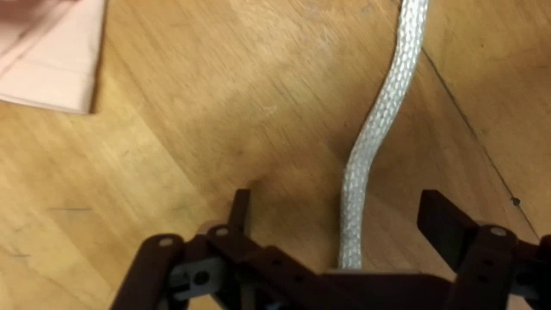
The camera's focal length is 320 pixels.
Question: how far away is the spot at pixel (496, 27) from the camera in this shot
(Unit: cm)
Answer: 18.0

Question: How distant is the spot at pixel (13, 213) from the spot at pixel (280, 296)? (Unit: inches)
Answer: 7.1

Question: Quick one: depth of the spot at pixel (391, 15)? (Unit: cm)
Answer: 17.7

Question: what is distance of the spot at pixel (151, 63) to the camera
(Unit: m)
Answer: 0.173

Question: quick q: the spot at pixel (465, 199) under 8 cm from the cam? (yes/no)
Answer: no

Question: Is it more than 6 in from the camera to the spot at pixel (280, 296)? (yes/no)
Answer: no

